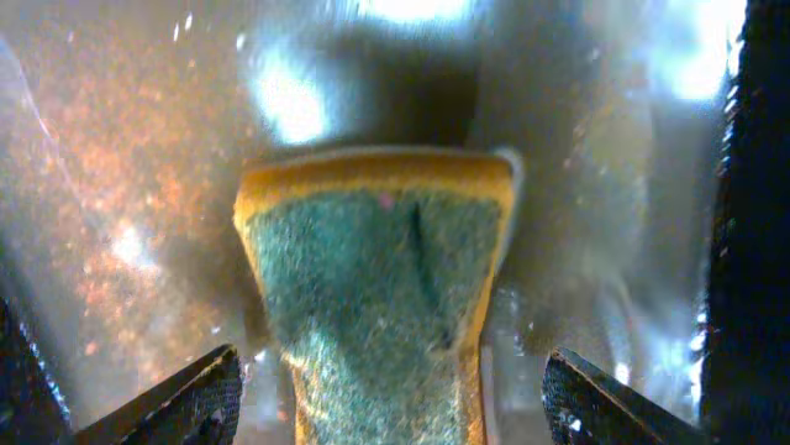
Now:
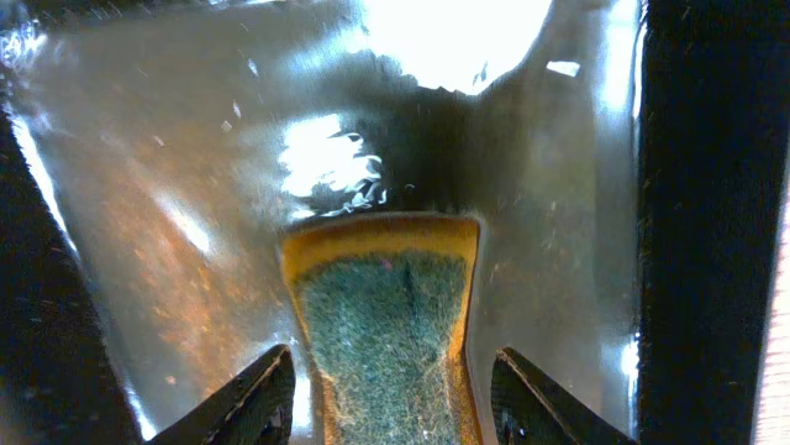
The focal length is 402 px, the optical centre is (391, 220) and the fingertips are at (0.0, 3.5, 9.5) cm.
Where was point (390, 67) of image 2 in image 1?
out of view
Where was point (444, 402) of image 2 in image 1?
[451, 402]
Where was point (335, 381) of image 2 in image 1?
[303, 366]
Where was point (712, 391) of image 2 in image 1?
out of view
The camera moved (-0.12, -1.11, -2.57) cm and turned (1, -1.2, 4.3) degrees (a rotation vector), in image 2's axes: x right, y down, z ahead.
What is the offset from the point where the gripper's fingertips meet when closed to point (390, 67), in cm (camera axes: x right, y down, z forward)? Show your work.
In image 1: out of view, so can't triangulate
Depth ≈ 10.4 cm
Right of the camera = (x - centre x) × depth / focal length = (390 - 391) × 10.4 / 402 = 0.0 cm
Down from the camera = (y - centre y) × depth / focal length = (67 - 220) × 10.4 / 402 = -4.0 cm
Offset = (right, down, depth) - fingertips = (0.0, -4.0, 10.4) - (0.0, 3.5, 9.5) = (0.0, -7.5, 0.9) cm
If I closed now, would that point be between the fingertips? no
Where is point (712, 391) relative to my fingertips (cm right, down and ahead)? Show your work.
In image 1: out of view, so can't triangulate
Depth ≈ 10.6 cm
Right of the camera = (x - centre x) × depth / focal length = (712 - 391) × 10.6 / 402 = 8.5 cm
Down from the camera = (y - centre y) × depth / focal length = (391 - 220) × 10.6 / 402 = 4.5 cm
Offset = (right, down, depth) - fingertips = (8.5, 4.5, 10.6) - (0.0, 3.5, 9.5) = (8.5, 1.0, 1.1) cm
If I closed now, would that point be between the fingertips? no
